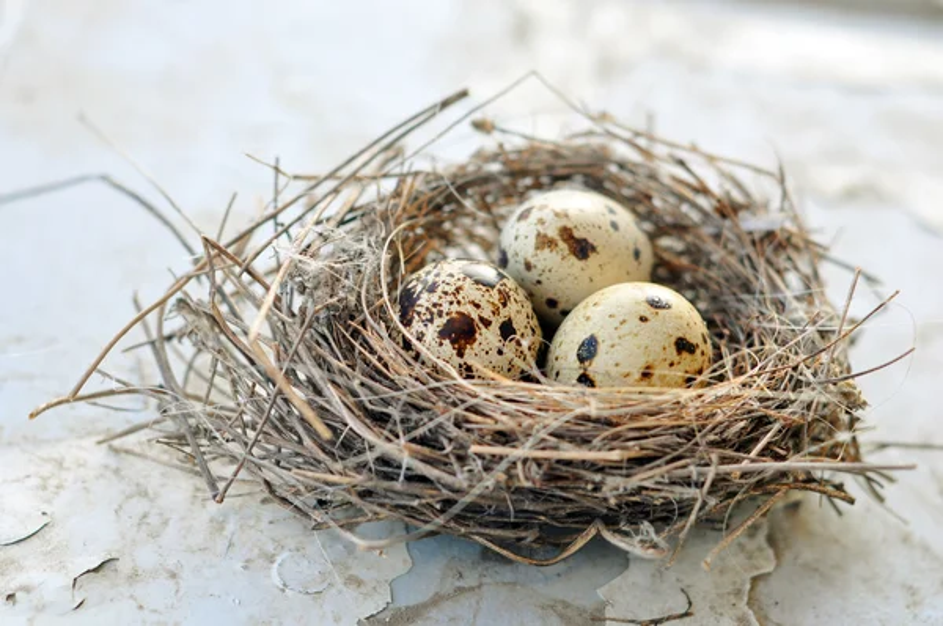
I need to know: is the speckled egg at (631, 340) over 16 cm from the camera? Answer yes or no. Answer: Yes.
What's the depth to the point at (690, 365)? Answer: It's about 30.1 cm away.
Tell me the distance from the viewpoint to the point at (120, 412). Answer: The camera is 32.9 cm from the point at (120, 412).
what depth is the point at (623, 250) at Answer: Close to 32.8 cm.
I'd like the distance from the camera to the point at (308, 274). Answer: About 30.1 cm.
How far from the speckled egg at (631, 340) is the point at (623, 250)? Answer: About 3.5 cm, straight-line.
